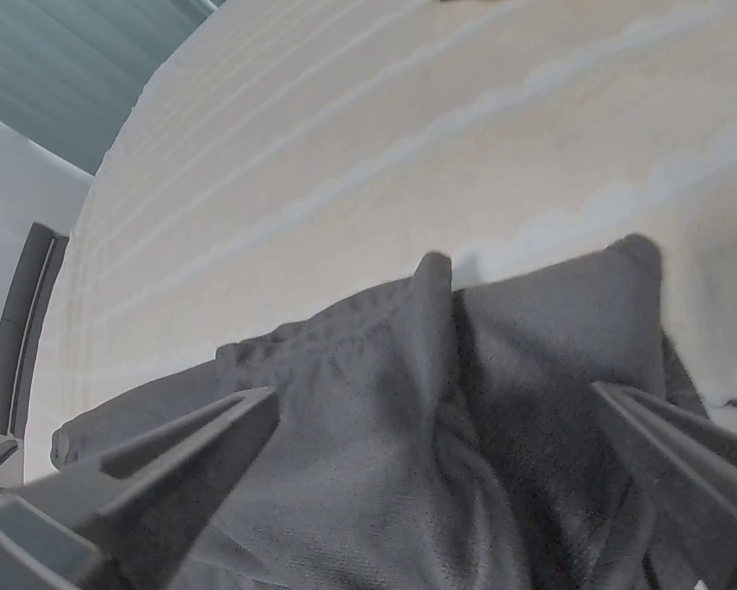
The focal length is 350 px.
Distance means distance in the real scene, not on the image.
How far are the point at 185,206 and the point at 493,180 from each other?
32.4 cm

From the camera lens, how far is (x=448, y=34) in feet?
0.606

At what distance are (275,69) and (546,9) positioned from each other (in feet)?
0.961

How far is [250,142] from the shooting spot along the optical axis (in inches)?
11.73

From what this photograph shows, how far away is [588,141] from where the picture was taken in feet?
0.387

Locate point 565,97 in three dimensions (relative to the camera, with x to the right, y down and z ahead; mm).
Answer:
(90, -88, 128)

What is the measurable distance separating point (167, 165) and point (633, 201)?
21.04 inches

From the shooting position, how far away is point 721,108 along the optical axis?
82 mm

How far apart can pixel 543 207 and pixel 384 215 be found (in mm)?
80

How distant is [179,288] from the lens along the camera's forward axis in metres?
0.296

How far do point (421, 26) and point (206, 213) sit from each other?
9.61 inches

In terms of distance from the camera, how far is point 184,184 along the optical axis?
37.0 centimetres

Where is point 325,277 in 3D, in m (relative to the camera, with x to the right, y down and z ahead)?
(-0.023, -0.009, 0.189)

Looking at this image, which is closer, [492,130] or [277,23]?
[492,130]

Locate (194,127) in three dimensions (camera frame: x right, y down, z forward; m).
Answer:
(-0.251, -0.220, 0.434)

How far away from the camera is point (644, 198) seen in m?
0.101

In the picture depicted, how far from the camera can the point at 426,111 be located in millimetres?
177

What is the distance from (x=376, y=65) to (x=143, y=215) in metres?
0.389

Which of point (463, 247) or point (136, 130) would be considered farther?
point (136, 130)

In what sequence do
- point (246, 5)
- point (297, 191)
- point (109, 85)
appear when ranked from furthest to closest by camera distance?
point (109, 85)
point (246, 5)
point (297, 191)

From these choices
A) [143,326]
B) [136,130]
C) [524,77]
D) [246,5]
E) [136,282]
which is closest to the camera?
[524,77]

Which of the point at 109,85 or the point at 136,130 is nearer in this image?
the point at 136,130

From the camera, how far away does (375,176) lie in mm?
187
